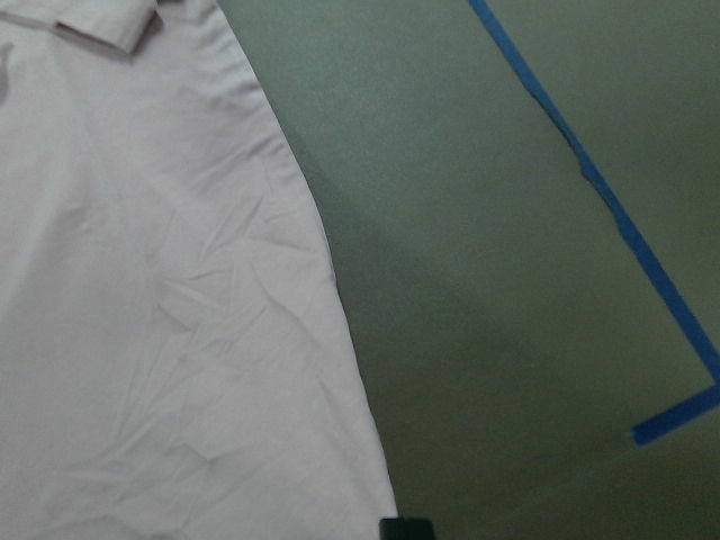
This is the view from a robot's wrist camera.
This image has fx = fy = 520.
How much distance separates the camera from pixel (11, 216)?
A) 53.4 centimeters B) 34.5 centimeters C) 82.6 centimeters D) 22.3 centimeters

B) 34.5 centimeters

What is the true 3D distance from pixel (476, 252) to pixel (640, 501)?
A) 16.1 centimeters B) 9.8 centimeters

A) 16.1 centimeters

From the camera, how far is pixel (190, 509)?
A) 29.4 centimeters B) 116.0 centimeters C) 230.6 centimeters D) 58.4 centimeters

A) 29.4 centimeters

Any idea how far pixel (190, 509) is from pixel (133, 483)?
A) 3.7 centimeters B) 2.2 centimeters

A) 3.7 centimeters

